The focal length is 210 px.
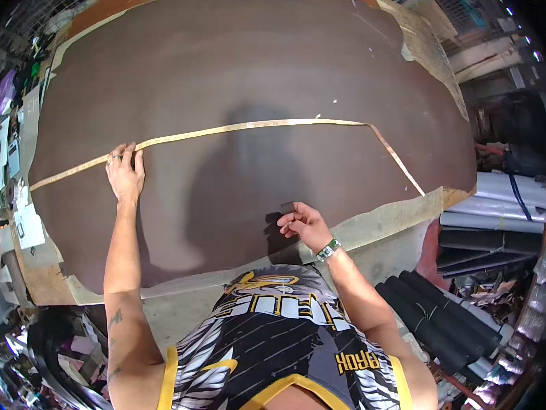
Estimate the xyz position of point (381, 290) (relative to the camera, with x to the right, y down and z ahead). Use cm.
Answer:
(106.6, 80.6, 171.9)

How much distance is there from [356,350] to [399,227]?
593 millimetres

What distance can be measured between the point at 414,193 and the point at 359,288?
1.651 feet

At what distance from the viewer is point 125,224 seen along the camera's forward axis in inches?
14.91

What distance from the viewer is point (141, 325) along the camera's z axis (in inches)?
9.27

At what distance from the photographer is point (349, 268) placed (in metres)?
0.40

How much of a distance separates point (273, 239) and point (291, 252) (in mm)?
66

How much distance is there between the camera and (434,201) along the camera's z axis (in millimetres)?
696

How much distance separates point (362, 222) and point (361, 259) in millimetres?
1139

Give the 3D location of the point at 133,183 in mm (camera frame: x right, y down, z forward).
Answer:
(-319, -53, 405)

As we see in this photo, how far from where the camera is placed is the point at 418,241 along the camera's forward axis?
1.81m

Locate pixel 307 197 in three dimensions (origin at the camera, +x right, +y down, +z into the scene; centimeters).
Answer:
(9.1, -1.9, 54.8)

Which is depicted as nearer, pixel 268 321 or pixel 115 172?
pixel 268 321

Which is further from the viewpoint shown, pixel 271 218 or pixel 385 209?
pixel 385 209

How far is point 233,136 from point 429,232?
235.3 centimetres

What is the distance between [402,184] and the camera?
25.23 inches

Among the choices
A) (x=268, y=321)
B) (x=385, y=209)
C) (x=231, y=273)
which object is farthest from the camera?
(x=385, y=209)

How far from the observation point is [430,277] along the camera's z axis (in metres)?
1.85

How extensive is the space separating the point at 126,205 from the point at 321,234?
43.8cm

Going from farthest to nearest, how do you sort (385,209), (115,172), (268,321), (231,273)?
(385,209)
(231,273)
(115,172)
(268,321)

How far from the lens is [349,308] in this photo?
1.262 feet

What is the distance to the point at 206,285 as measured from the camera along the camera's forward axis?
523mm

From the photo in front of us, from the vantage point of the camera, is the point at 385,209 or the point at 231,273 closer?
the point at 231,273
